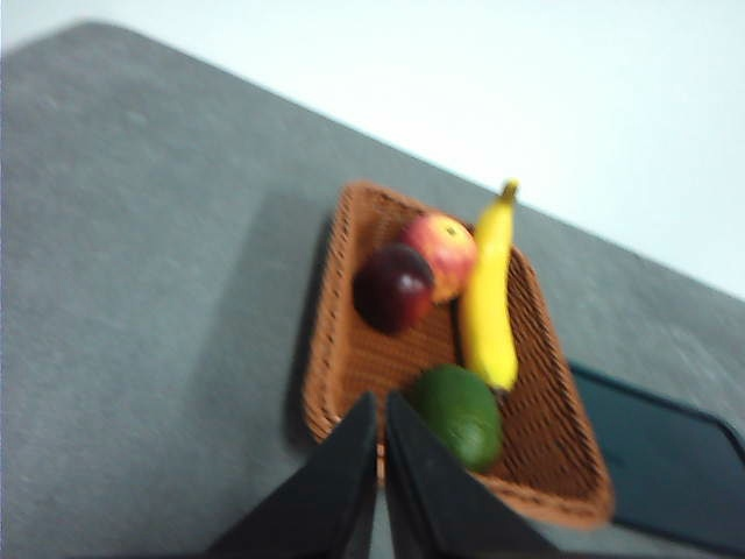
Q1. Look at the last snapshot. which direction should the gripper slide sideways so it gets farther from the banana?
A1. left

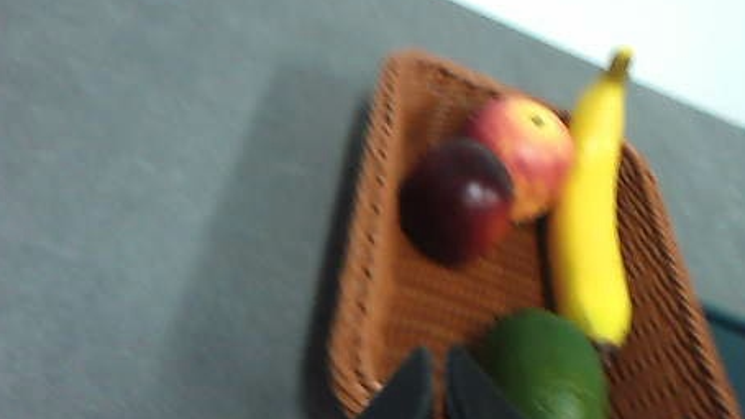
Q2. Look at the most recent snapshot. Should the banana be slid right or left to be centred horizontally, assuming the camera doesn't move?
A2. left

